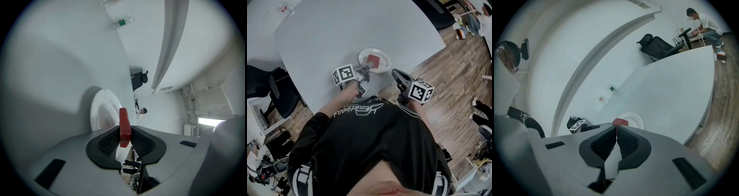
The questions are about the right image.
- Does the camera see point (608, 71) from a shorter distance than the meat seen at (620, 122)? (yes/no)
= no
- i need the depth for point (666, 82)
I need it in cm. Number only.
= 18.7
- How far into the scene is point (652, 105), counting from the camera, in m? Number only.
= 0.187
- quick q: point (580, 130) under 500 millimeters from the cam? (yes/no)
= yes
